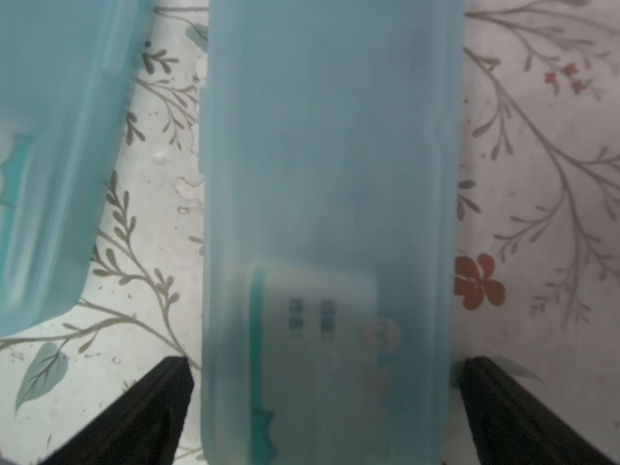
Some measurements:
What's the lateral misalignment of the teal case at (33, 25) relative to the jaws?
10.0 centimetres left
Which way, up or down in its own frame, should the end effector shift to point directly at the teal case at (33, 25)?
Up
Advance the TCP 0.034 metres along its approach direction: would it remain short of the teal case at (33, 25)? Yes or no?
Yes
